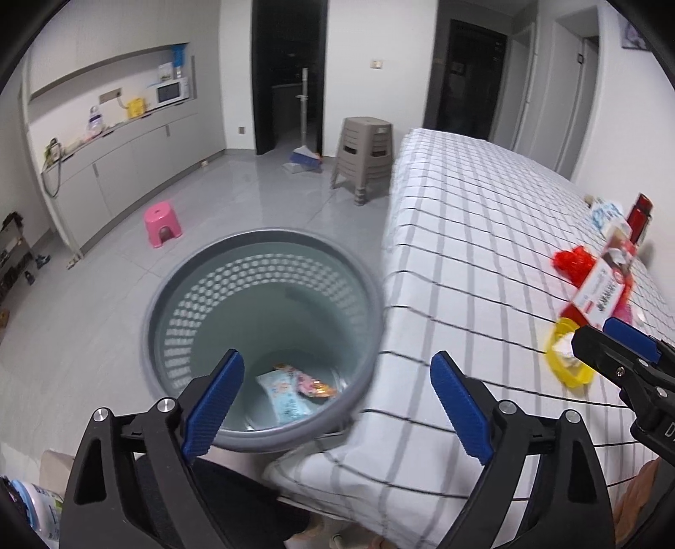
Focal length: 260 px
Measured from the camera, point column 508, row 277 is 0.26 metres away.
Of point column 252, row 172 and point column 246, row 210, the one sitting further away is point column 252, row 172.
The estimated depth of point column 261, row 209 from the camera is 1.75 metres.
